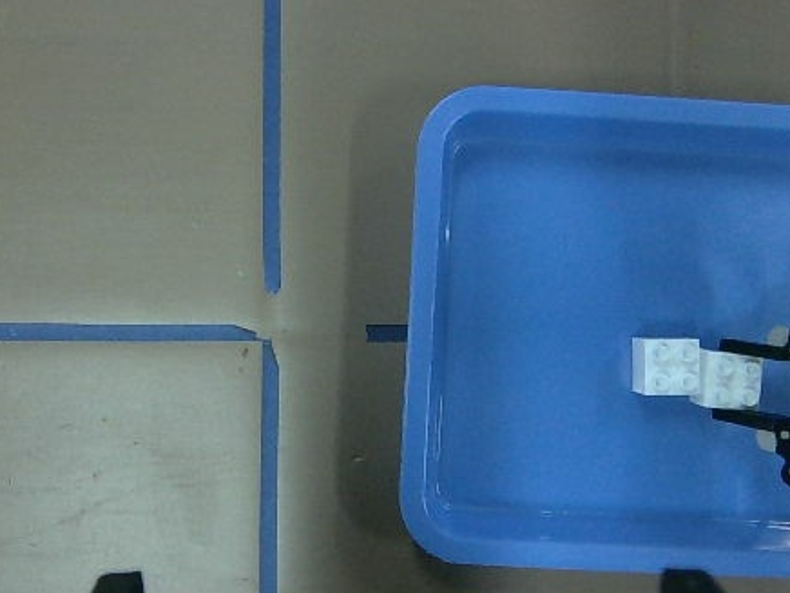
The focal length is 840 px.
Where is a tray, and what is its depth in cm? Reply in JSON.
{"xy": [482, 381], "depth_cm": 49.7}
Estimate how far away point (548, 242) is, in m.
0.499
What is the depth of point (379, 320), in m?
0.496
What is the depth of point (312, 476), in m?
0.494
